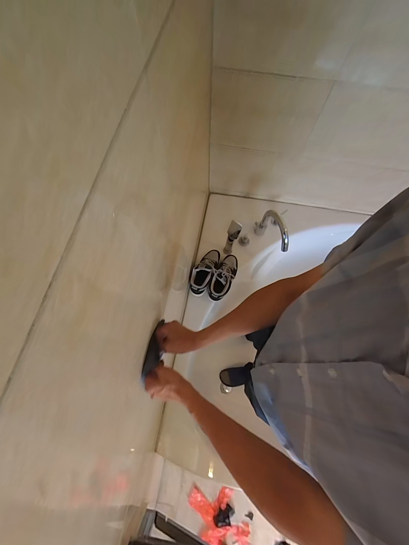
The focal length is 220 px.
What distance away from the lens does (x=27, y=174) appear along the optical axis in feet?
0.507

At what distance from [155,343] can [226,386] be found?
1053 mm

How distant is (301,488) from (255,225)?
1103mm

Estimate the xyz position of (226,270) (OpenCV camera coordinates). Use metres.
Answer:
(0.111, -0.009, 1.092)

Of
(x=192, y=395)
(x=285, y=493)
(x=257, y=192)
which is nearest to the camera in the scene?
(x=285, y=493)

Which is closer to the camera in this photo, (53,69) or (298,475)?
(53,69)

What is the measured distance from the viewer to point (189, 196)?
1331mm

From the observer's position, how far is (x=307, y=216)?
130.5 centimetres

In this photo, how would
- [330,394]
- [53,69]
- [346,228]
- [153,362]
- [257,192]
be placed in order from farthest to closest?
[257,192]
[346,228]
[153,362]
[330,394]
[53,69]

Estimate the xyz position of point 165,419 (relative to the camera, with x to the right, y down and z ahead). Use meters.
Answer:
(-0.180, 0.676, 1.007)

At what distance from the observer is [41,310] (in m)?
0.188

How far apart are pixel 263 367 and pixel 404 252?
0.949ft

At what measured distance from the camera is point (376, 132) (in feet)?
2.774

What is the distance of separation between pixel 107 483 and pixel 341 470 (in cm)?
161.4

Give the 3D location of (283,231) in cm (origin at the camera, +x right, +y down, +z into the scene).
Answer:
(37.3, -19.7, 104.1)

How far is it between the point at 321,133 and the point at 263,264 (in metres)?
0.676

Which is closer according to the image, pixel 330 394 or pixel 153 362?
pixel 330 394

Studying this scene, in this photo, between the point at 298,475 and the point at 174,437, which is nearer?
the point at 298,475

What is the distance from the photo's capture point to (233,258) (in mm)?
1141

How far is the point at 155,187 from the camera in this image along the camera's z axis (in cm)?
119.5

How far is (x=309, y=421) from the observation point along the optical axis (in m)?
0.296

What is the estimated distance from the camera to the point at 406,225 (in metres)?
0.225

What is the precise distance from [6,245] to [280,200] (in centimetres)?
138.1
